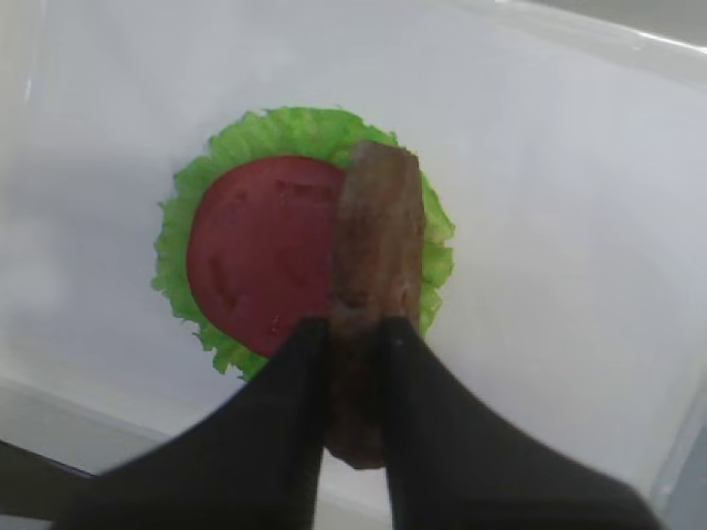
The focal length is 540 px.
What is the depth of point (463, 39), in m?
0.21
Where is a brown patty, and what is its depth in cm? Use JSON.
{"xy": [377, 266], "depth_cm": 11.6}
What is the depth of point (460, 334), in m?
0.23
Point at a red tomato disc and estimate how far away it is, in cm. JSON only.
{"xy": [260, 257], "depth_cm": 21.8}
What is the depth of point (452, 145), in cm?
21.9
